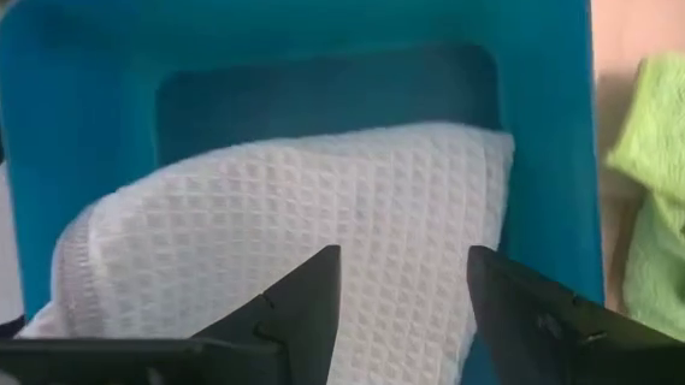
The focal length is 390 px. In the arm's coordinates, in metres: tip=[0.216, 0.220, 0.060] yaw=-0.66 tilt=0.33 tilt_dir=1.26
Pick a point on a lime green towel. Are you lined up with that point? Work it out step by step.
Lime green towel: pixel (683, 149)
Where the gripper would land: (409, 230)
Offset right in the image: about 0.103 m
Offset up in the image: about 0.032 m
Image right, in the arm's axes = (cos(yaw), sin(yaw)) = (cos(-0.66), sin(-0.66)) = (0.790, -0.613)
Image up, in the arm's axes = (-sin(yaw), cos(yaw)) = (0.613, 0.790)
Move = offset right * image right + offset up * image up = 0.103 * (0.790, -0.613) + 0.032 * (0.613, 0.790) = (0.101, -0.038) m
Goal = tip + move = (0.216, 0.220) + (0.101, -0.038) = (0.317, 0.182) m
Distance to move = sqrt(0.101^2 + (-0.038)^2) = 0.108 m
Lined up (within 0.02 m)? 0.108 >= 0.02, so no
